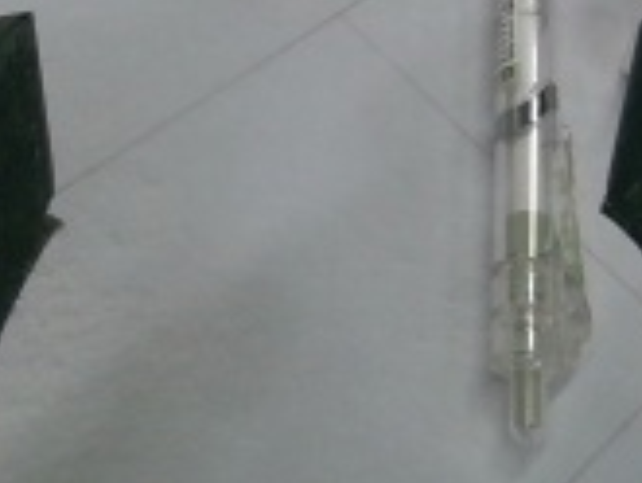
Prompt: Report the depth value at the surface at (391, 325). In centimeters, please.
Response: 14.5 centimeters

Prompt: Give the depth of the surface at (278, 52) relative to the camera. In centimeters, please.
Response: 16.6 centimeters

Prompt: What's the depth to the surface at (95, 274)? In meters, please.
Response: 0.143 meters

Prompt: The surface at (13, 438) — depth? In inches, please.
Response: 5.1 inches

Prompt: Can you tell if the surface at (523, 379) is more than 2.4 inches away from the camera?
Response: yes

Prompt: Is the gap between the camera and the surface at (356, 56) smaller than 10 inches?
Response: yes

